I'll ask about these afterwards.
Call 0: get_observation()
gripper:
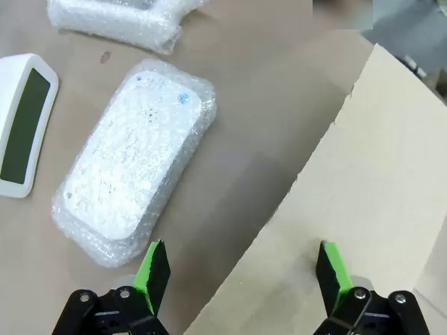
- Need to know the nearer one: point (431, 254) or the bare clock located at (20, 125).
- the bare clock located at (20, 125)
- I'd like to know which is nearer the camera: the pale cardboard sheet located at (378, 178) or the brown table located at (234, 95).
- the pale cardboard sheet
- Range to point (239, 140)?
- around 26.5 cm
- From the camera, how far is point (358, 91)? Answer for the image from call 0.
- around 16.8 cm
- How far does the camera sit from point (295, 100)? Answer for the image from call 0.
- around 27.8 cm
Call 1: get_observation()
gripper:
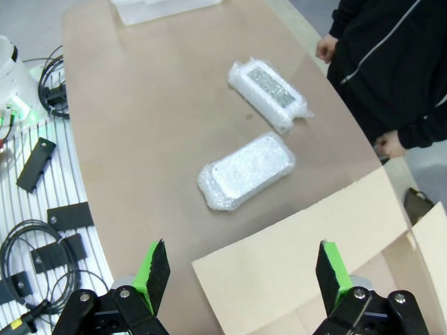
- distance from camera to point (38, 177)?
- around 60.7 cm
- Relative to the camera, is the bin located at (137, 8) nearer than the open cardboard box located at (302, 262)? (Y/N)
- N
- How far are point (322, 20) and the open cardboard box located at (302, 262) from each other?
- around 231.6 cm
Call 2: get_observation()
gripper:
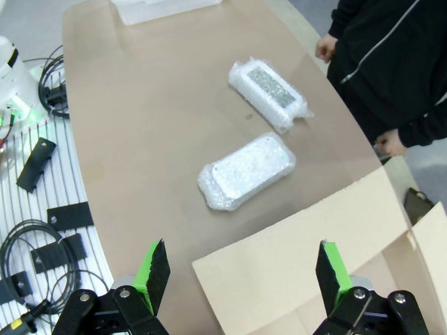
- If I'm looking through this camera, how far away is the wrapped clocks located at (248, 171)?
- around 45.8 cm
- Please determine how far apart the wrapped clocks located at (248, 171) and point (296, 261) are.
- around 17.3 cm
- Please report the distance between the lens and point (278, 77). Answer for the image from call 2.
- around 54.5 cm
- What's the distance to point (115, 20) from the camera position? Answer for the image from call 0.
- around 23.3 cm
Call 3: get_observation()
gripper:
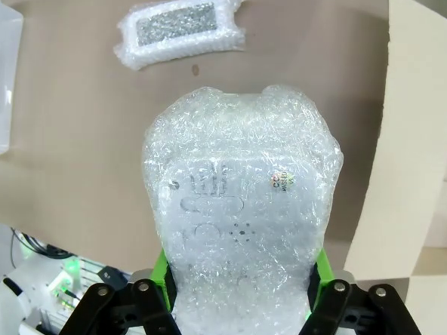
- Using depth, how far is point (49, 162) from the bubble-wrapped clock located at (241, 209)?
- around 46.8 cm
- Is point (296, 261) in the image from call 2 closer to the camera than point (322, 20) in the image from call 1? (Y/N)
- Y
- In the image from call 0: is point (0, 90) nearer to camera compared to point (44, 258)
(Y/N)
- Y
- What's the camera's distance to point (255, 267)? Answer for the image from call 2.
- around 33.5 cm
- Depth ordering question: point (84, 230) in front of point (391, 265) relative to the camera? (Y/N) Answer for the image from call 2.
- N
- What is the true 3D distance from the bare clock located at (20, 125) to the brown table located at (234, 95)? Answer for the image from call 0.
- around 21.4 cm
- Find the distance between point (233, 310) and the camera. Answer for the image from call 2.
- around 31.8 cm
